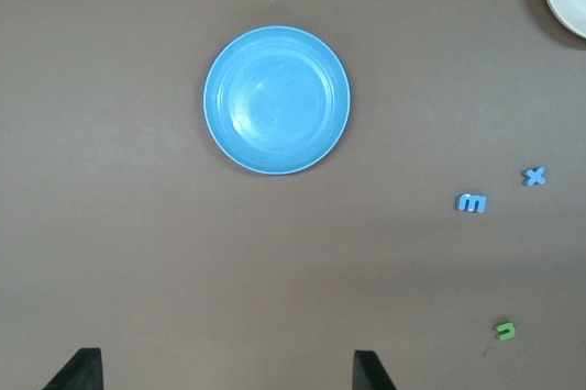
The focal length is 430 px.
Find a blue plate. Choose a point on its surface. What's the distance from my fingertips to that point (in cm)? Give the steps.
Where the fingertips would meet: pixel (227, 374), depth ≈ 16.4 cm
Blue plate: pixel (276, 88), depth ≈ 59.7 cm
Forward = object depth - fingertip depth = 59.7 - 16.4 = 43.3 cm
Right of the fingertips ≈ 4.2 cm
Down from the fingertips ≈ -23.8 cm
Distance = √(forward² + right² + down²) = √(43.3² + 4.2² + (-23.8)²) = 49.6 cm
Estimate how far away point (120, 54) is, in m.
0.605
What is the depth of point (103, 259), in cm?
63.5
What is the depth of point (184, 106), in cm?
60.9
